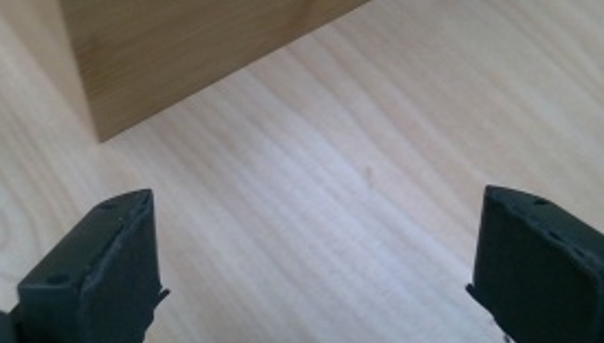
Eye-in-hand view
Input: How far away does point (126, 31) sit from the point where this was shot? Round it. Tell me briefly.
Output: That's 12 cm.
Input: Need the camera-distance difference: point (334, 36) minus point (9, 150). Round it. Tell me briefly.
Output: by 5 cm
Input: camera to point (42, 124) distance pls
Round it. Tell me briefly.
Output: It's roughly 15 cm from the lens.
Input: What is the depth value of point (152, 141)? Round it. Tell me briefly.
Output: Roughly 15 cm.
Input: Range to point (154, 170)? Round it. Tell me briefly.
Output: It's roughly 15 cm from the lens.
